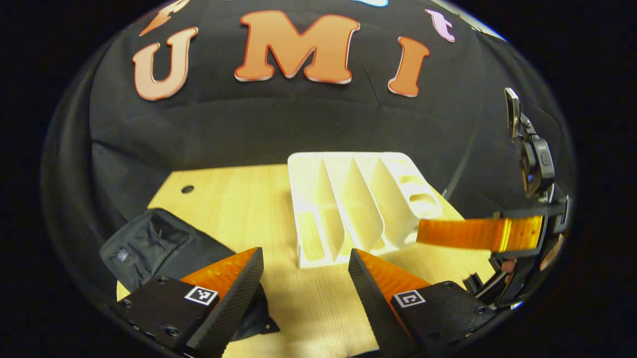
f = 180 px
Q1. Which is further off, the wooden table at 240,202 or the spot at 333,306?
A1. The wooden table at 240,202

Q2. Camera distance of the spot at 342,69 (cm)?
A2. 50.4 cm

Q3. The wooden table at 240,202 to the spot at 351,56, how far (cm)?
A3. 67.8 cm

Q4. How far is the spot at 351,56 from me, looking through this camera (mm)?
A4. 474 mm

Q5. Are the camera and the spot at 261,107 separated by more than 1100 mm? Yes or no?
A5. No

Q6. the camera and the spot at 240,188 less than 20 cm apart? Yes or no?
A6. No

